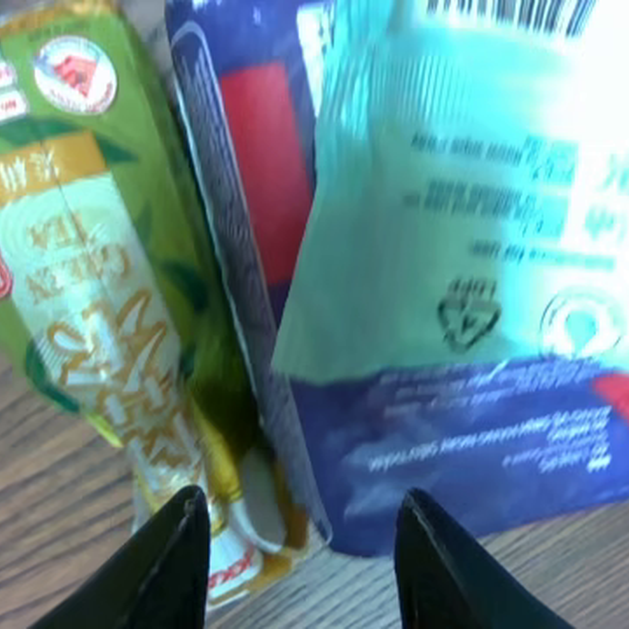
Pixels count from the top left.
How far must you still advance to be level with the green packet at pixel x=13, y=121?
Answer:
~3.8 cm.
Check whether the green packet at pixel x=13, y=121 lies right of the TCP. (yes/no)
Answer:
No.
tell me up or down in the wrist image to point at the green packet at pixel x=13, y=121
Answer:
Up.
